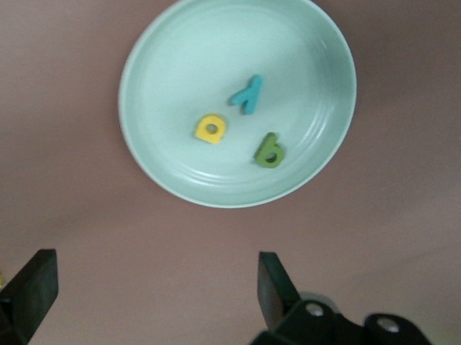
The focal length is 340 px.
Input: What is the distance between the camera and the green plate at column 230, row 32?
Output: 281 millimeters
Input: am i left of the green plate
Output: Yes
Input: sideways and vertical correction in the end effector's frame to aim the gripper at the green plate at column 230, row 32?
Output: 51 millimeters right, 130 millimeters up
